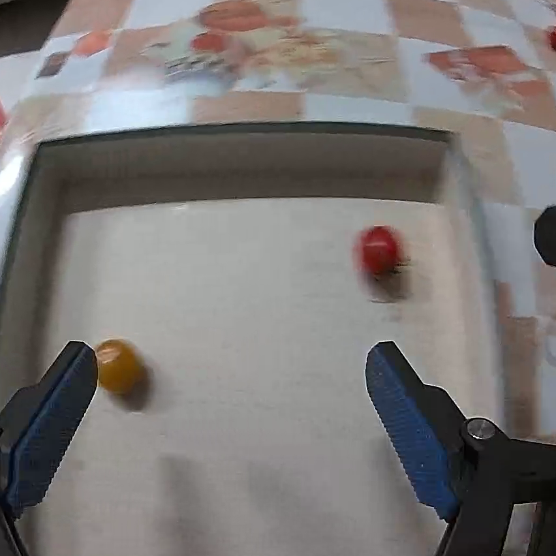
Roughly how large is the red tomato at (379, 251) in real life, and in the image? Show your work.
True size ≈ 2.2 cm
Opposite edges: (375, 226), (383, 275)
Size in the image = √((383 - 375)² + (275 - 226)²) = 50 px
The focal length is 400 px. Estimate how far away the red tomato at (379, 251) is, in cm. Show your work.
Depth = focal length · true size / size in the image = 400 · 2.2 / 50 = 17.6 cm
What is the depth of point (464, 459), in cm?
6.5
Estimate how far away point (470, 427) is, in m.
0.070
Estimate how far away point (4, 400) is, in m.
0.149
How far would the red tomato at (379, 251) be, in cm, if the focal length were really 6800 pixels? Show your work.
Depth = focal length · true size / size in the image = 6800 · 2.2 / 50 = 299.2 cm
